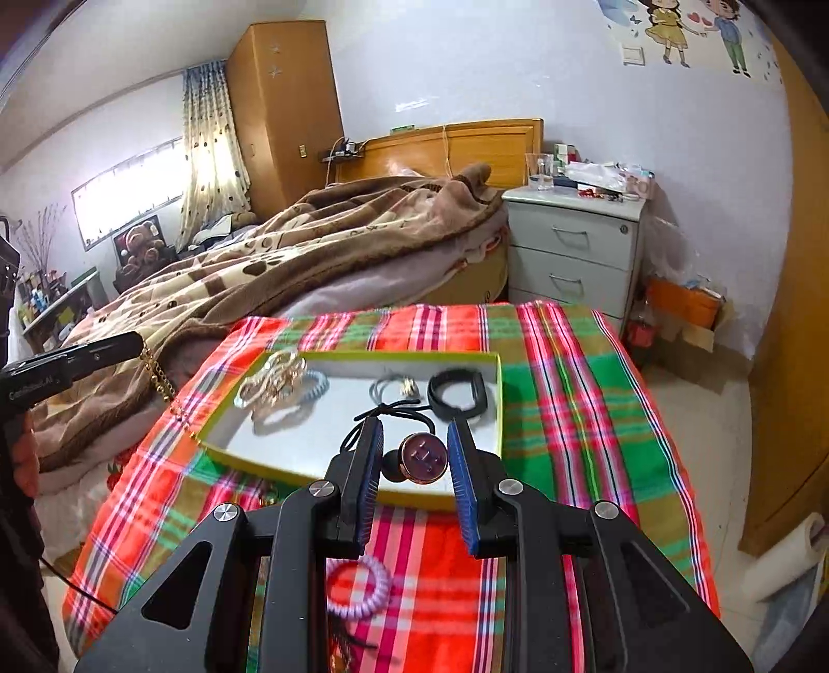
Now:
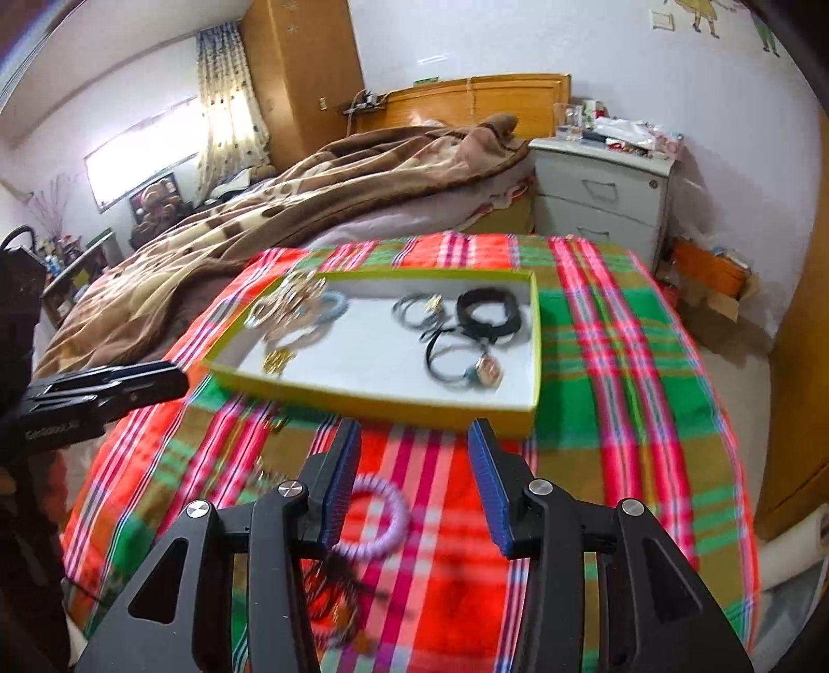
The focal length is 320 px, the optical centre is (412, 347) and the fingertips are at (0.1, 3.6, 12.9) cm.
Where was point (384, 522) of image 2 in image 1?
[369, 588]
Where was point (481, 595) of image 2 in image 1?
[455, 643]
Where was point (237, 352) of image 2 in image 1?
[226, 429]
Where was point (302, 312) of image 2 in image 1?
[286, 393]
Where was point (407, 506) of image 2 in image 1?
[388, 575]
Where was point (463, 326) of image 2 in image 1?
[434, 407]
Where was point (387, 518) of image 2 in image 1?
[372, 585]
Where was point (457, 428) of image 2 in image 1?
[428, 507]
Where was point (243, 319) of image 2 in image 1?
[231, 398]
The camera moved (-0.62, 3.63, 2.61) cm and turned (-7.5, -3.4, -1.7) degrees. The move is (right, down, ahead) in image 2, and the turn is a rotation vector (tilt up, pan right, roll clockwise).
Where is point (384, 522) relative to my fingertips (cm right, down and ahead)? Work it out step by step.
In image 1: (369, 588)
Lens distortion: too large to triangulate
Depth ≈ 16.2 cm
Right of the camera ≈ -1.6 cm
Down from the camera ≈ 10.0 cm
Offset = (right, down, depth) - fingertips = (-1.6, 10.0, 16.2) - (0.1, 3.6, 12.9) = (-1.7, 6.4, 3.3) cm
Would closing now pinch that exact spot? no
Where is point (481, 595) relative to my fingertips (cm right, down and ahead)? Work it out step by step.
In image 1: (455, 643)
Lens distortion: too large to triangulate
Depth ≈ 12.3 cm
Right of the camera ≈ 3.5 cm
Down from the camera ≈ 12.5 cm
Offset = (right, down, depth) - fingertips = (3.5, 12.5, 12.3) - (0.1, 3.6, 12.9) = (3.4, 8.9, -0.6) cm
Would closing now pinch that exact spot? no
